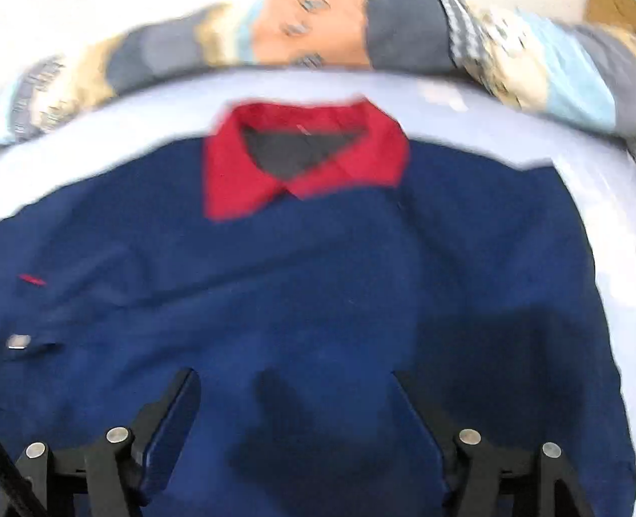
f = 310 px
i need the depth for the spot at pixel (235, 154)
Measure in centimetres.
~27.2 centimetres
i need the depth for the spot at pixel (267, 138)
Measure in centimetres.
~29.1 centimetres
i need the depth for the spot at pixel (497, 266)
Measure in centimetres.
~18.6 centimetres
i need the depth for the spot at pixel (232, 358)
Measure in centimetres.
~16.4 centimetres
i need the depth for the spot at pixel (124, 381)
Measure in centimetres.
~15.6 centimetres
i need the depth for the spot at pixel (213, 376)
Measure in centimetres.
~15.7 centimetres
